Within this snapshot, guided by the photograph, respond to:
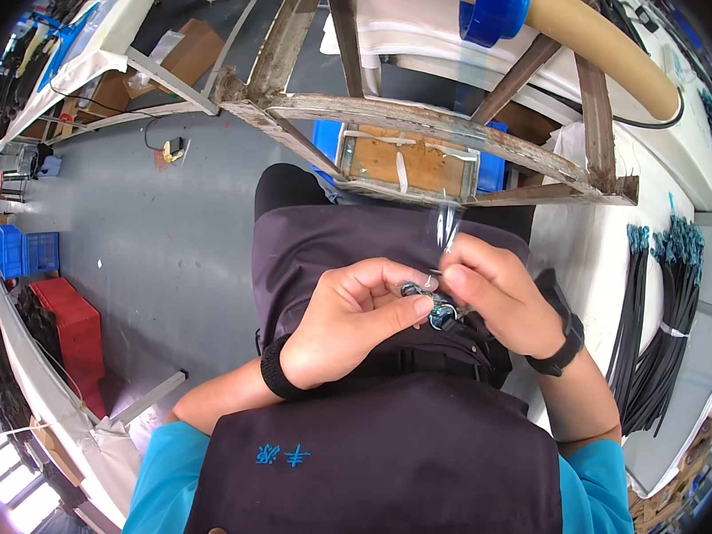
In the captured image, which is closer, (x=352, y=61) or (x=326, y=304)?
(x=326, y=304)

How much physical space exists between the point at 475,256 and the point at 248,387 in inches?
8.61

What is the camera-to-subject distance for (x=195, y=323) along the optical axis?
1140mm

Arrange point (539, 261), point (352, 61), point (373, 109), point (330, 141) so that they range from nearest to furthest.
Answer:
1. point (373, 109)
2. point (352, 61)
3. point (539, 261)
4. point (330, 141)

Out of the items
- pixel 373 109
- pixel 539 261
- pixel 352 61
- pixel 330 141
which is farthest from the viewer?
pixel 330 141

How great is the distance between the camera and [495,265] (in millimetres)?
181

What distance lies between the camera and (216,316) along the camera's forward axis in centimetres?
113.5

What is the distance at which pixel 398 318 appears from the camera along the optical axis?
0.593 ft

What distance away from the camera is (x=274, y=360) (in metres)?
0.20

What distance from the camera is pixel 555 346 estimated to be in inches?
6.59

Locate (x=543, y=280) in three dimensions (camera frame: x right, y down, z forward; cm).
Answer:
(18.3, 1.3, 22.2)

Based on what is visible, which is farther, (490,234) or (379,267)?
(490,234)

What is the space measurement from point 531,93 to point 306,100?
531 millimetres

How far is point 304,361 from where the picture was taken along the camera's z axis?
18.9 cm

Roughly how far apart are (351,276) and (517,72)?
462 mm

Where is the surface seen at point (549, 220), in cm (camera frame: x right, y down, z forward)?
(46.1, -11.2, 52.6)

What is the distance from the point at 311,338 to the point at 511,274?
15.2 centimetres

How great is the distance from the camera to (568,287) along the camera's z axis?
399 millimetres

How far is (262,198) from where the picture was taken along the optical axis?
536 millimetres

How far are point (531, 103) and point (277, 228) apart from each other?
583mm

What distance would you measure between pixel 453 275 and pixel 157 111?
1.53 meters

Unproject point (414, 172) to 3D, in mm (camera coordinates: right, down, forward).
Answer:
(138, -224, 613)

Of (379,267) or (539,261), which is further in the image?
(539,261)
